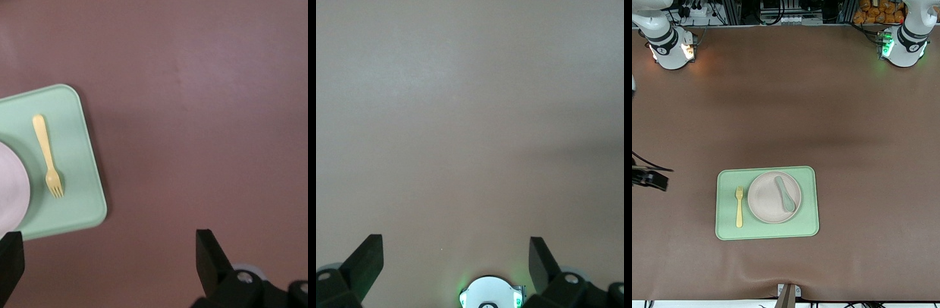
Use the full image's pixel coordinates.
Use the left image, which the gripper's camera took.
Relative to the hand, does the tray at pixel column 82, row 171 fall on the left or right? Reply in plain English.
Relative to the gripper, the tray at pixel column 82, row 171 is on the left.
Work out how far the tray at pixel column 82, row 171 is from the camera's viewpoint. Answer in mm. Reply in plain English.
Looking through the camera, the tray at pixel column 82, row 171 is about 540 millimetres away.
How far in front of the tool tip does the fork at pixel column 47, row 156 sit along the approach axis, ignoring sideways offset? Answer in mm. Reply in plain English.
The along-axis distance from the fingertips to the fork at pixel column 47, row 156 works out to 375 millimetres.
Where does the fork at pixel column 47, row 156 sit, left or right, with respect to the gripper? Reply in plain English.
The side of the gripper that the fork at pixel column 47, row 156 is on is the left.
